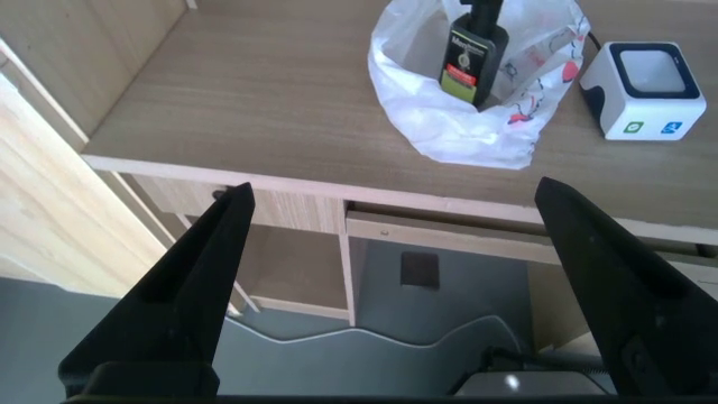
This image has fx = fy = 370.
The surface at (377,275) has a depth from the camera of 1130 millimetres.
The camera is separated from the surface at (360,341) by 1022 millimetres.
The distance between the camera and the surface at (494,116) comes out to 375 millimetres.
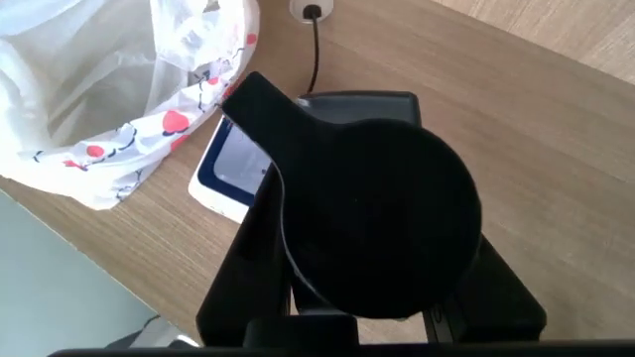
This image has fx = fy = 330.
The surface at (609,323) has a depth from the camera of 301 millimetres.
The camera is separated from the surface at (608,148) by 355 millimetres.
The distance between the camera and the surface at (570,248) comes out to 324 millimetres.
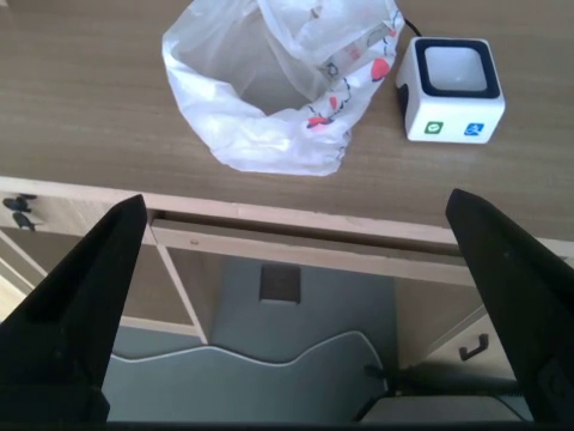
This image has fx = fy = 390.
The surface at (2,292) has a depth from the camera of 754 millimetres.
The camera is separated from the surface at (243,56) by 517 millimetres.
The distance between the camera and the surface at (6,40) comes out to 542 millimetres.
